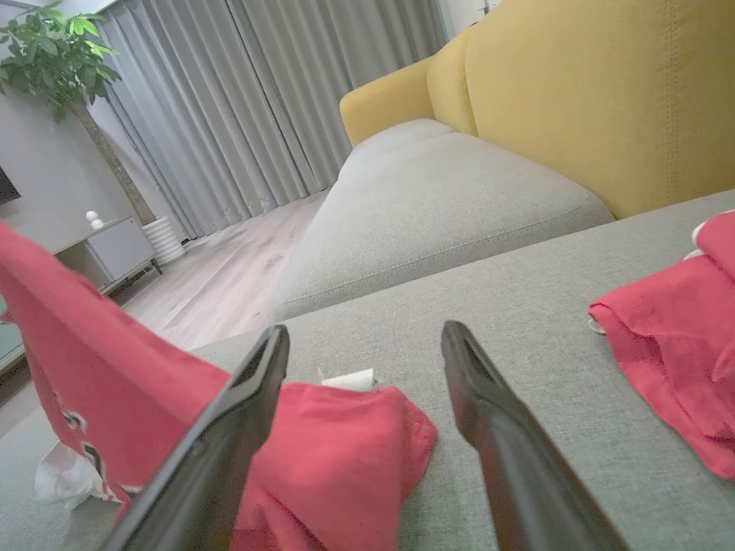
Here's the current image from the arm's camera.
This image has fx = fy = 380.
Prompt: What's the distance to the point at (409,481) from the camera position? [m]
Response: 0.184 metres

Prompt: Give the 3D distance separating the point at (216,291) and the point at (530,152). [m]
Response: 1.654 metres

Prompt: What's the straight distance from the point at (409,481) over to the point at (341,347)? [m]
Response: 0.156 metres

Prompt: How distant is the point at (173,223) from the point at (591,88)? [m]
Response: 3.977 metres

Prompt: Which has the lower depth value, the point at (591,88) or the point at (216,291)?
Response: The point at (591,88)

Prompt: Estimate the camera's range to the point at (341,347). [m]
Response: 0.328 metres

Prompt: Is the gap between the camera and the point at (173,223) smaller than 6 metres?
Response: Yes

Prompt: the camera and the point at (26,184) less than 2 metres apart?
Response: No

